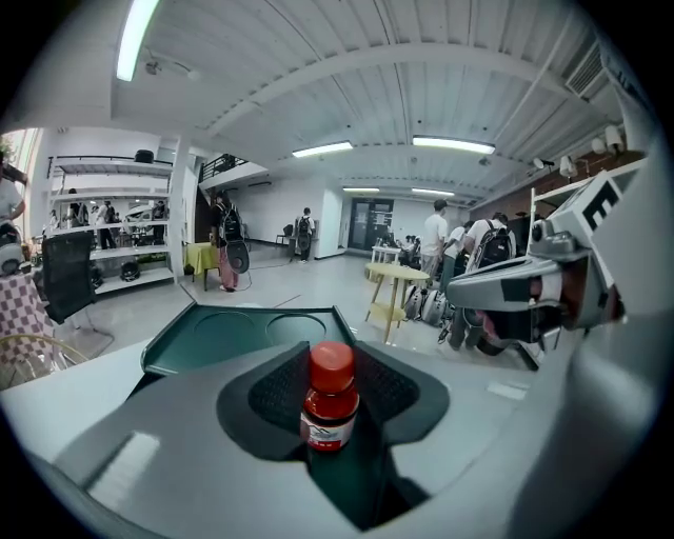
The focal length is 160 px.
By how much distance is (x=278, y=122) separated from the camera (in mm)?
2295

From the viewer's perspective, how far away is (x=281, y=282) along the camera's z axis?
2.963 meters

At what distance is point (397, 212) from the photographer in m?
5.655

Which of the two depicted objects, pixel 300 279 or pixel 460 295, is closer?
pixel 460 295

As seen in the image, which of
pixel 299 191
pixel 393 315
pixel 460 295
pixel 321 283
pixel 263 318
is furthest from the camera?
pixel 299 191

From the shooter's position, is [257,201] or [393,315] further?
[257,201]

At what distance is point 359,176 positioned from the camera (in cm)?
506.4

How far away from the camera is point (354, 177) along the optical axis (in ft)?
17.074

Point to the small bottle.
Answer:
(332, 397)

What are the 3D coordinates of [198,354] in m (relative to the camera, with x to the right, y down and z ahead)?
(-0.154, 0.099, 0.135)

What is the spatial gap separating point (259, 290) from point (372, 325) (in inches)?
72.48

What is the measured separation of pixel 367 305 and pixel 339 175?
465.7cm

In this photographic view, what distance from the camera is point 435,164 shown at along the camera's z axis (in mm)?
3250

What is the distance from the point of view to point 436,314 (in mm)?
1933

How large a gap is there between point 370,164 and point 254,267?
418.4cm

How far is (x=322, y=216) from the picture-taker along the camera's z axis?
5.128 meters

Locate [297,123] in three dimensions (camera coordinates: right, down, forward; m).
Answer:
(-0.698, -2.680, 2.355)

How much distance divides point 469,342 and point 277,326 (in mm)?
2326
